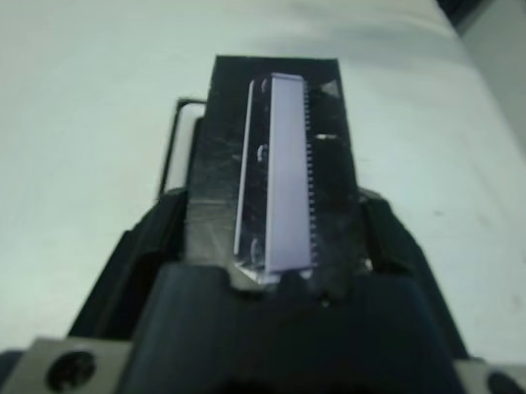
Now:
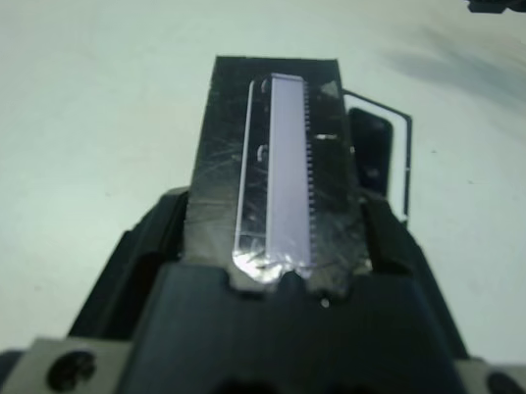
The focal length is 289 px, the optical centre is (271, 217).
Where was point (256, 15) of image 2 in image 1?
[95, 26]
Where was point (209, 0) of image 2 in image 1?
[33, 24]
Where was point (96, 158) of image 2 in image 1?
out of view
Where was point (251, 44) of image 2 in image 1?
[92, 63]
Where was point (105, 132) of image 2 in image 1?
out of view
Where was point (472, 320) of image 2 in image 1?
hidden
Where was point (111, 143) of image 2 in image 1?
out of view
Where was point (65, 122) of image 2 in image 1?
out of view
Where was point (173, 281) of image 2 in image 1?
on the gripper
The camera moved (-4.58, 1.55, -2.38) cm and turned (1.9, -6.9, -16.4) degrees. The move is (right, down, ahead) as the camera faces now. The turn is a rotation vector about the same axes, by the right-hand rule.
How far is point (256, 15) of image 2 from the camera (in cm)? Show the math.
Match in image 1: (95, 26)
Lens distortion: small
Without the rotation = (95, 26) rotated by (-1.9, 6.9, 16.4) degrees = (196, 15)
Parallax in x = 196 - 256 = -60 px
Pixels from centre = 196 - 271 = -75 px
Depth = (focal length × move right - pixels from centre × move ahead) / parallax = (289 × (-4.58) - (-75) × (-2.38)) / (-60) = (-1323.62 - 178.5) / (-60) = -1502.12 / (-60) = 25.0 cm
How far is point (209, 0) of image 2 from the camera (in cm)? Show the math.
Match in image 1: (33, 24)
Lens distortion: too large to triangulate
Depth by eye ≈ 23.9 cm
